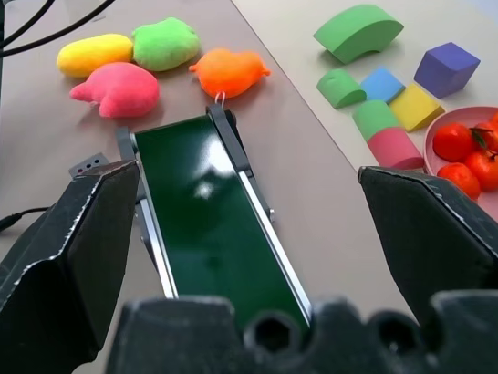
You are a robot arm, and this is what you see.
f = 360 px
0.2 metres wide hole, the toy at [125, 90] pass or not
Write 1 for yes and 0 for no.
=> 1
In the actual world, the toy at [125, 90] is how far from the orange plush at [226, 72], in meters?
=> 0.125 metres
